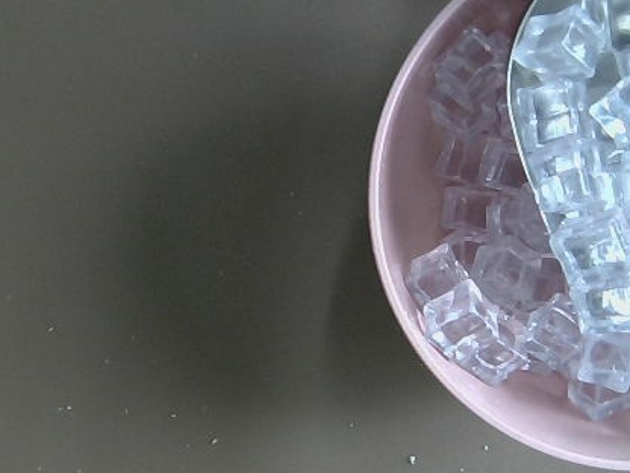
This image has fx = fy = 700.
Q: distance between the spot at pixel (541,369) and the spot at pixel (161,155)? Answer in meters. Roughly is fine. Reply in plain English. Estimated: 0.21 meters.
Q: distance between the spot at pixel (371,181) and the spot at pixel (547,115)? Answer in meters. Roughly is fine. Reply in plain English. Estimated: 0.07 meters.
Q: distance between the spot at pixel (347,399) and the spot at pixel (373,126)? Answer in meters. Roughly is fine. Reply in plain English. Estimated: 0.14 meters.
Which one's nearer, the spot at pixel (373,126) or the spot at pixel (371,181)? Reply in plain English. It's the spot at pixel (371,181).
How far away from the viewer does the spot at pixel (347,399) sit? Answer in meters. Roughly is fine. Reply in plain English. Estimated at 0.35 meters.
